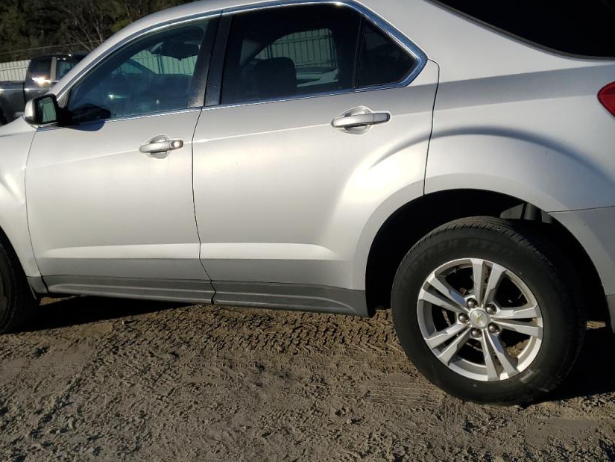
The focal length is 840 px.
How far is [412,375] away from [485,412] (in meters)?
0.53

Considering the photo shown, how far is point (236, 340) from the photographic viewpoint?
463 cm

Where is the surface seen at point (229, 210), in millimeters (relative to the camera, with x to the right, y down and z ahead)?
(-363, -95, 3932)

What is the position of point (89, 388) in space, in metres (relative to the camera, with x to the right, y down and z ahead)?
(-1.07, 0.77, 4.18)

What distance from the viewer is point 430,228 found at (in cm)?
372

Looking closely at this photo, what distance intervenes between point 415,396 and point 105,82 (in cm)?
235

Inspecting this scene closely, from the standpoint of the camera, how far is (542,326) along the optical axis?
327cm

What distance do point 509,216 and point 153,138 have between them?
1.78 meters

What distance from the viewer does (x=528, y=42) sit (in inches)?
131

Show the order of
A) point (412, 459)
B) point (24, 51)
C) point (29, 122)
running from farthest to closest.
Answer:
1. point (24, 51)
2. point (29, 122)
3. point (412, 459)

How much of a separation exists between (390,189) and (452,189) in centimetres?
27

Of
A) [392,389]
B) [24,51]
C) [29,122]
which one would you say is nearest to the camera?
[392,389]

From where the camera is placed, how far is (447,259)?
3.40 m

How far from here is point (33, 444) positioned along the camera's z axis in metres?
3.63

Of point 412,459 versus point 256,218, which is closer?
point 412,459

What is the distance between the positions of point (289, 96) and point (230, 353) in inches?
56.6

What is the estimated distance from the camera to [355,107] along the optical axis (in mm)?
3579

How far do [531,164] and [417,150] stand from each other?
472mm

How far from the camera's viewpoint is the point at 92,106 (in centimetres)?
454

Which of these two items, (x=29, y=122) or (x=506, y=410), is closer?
(x=506, y=410)

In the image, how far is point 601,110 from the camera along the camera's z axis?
3.12 m

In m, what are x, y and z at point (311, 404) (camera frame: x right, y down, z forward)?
(0.02, 0.78, 3.76)

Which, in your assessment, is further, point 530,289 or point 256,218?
point 256,218
